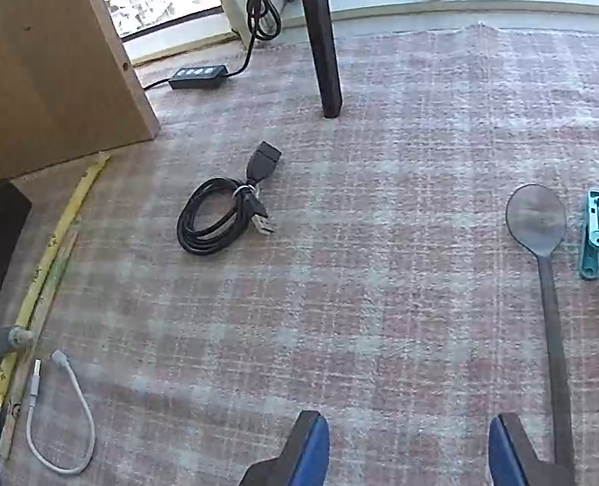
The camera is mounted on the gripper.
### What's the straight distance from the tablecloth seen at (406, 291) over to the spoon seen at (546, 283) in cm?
7.7

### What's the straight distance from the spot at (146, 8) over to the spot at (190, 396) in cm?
43.6

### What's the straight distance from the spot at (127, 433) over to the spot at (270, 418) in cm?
10.3

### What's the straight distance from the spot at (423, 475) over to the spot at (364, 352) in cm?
7.2

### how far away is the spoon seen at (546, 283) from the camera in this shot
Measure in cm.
21.6

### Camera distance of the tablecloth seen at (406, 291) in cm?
24.8

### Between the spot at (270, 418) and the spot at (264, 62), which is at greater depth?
spot at (264, 62)

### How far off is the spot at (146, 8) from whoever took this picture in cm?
47.3

